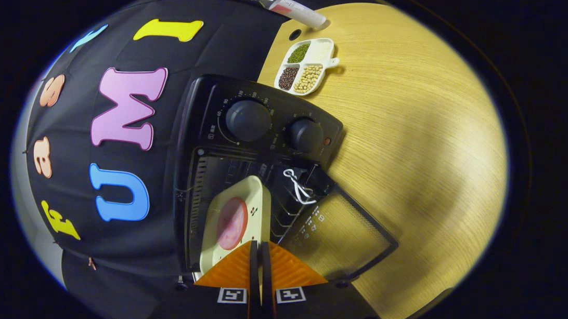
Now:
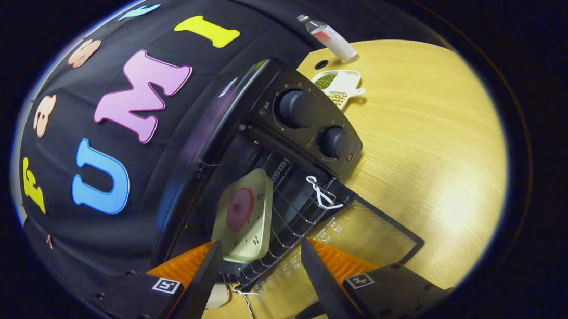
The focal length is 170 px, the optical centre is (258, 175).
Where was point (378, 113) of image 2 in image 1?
[359, 82]
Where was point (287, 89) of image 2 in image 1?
[228, 103]
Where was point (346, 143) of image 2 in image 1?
[315, 133]
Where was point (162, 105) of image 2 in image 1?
[151, 111]
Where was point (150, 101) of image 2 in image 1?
[138, 110]
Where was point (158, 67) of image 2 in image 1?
[133, 78]
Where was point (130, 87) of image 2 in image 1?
[114, 104]
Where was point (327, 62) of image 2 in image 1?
[300, 31]
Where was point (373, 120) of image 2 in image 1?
[354, 92]
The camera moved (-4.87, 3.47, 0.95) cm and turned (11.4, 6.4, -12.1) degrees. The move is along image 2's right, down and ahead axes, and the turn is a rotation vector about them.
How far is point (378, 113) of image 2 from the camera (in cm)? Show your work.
Match in image 1: (359, 82)
Lens distortion: too large to triangulate
Estimated depth ~ 20.6 cm
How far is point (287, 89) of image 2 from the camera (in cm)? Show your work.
Match in image 1: (228, 103)
Lens distortion: too large to triangulate
Estimated depth ~ 11.7 cm
